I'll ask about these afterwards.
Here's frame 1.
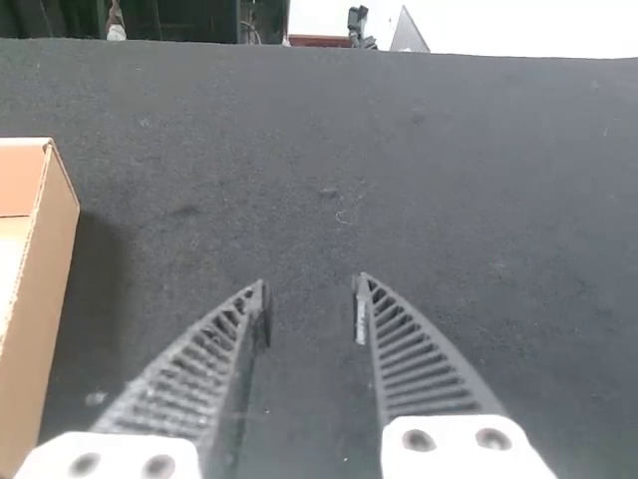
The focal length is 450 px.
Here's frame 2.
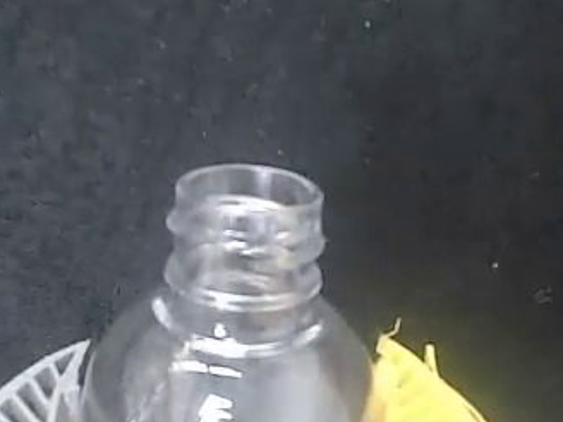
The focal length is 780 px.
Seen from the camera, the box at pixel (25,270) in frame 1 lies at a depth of 17.3 cm.
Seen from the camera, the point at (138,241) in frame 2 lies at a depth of 15.3 cm.
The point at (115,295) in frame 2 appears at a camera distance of 15.5 cm.
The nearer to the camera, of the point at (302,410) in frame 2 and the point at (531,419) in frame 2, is the point at (302,410) in frame 2.
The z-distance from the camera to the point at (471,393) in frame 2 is 16.5 cm.
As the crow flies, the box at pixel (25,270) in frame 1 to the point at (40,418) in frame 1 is 6.1 cm.
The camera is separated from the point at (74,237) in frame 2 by 15.2 cm.
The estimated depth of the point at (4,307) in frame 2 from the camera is 15.4 cm.
